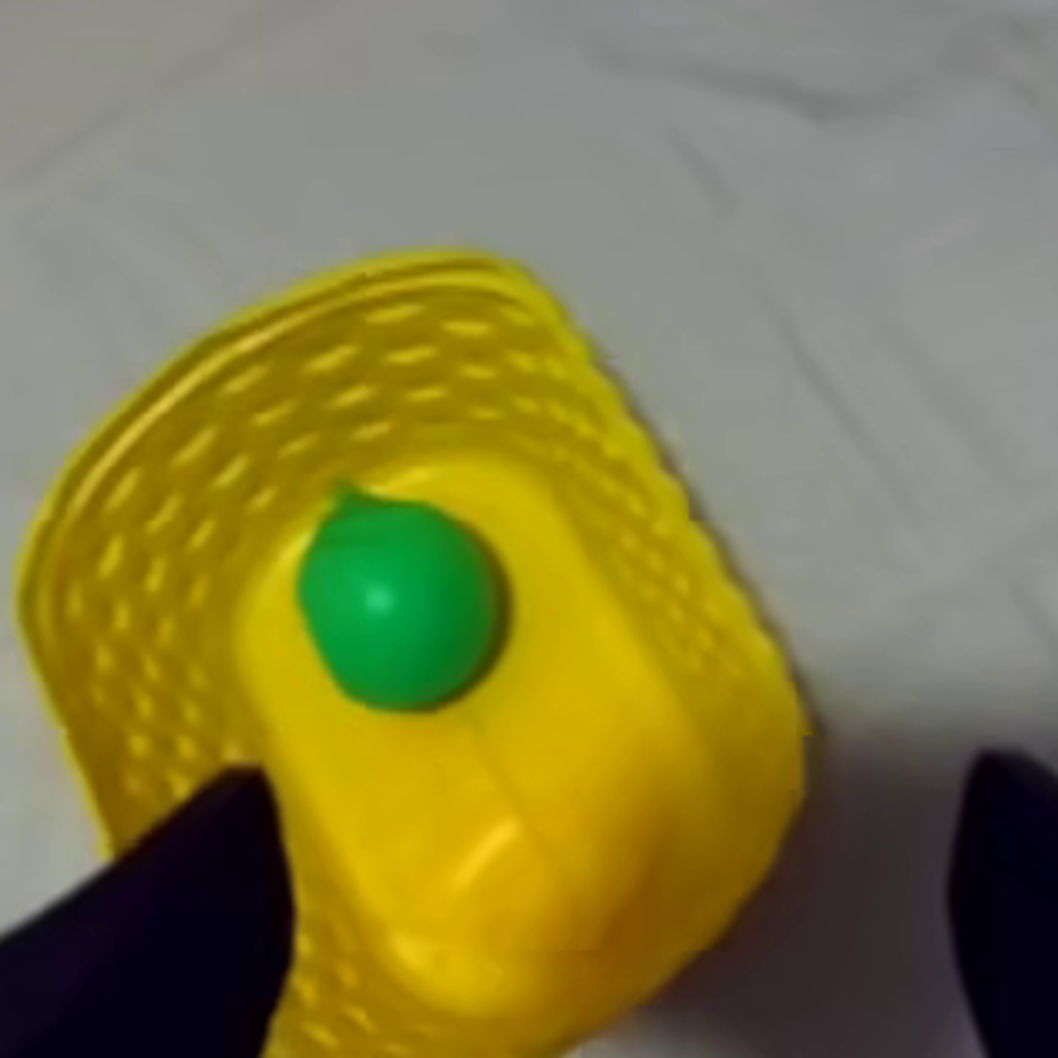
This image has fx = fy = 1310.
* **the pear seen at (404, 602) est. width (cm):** 6.7
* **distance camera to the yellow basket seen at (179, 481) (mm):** 385
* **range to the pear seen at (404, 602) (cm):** 38.8
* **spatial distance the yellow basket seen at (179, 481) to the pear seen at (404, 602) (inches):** 3.2
